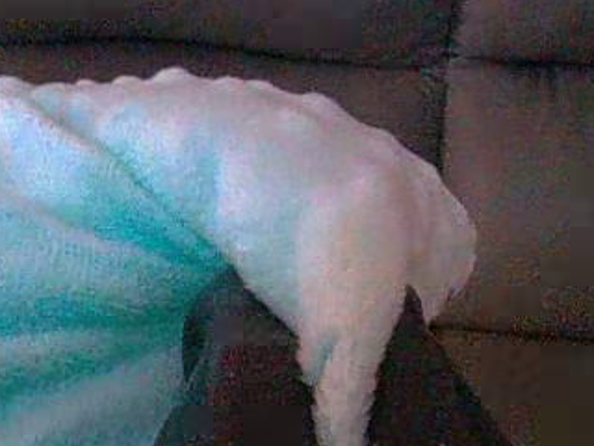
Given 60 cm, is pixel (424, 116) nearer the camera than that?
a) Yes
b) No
b
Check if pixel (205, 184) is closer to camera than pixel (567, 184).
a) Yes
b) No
a
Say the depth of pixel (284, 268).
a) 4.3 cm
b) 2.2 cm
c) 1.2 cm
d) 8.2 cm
d
